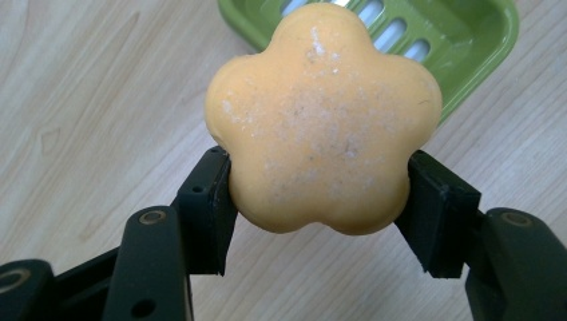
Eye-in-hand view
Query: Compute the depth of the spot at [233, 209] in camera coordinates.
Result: It's about 9.0 cm away.
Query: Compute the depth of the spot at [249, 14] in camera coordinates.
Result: It's about 15.8 cm away.
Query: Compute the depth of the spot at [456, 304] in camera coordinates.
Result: It's about 17.5 cm away.
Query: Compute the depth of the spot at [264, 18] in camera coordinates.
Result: It's about 16.0 cm away.
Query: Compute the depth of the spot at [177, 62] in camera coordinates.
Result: It's about 18.0 cm away.
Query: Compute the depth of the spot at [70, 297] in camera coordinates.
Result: It's about 6.3 cm away.
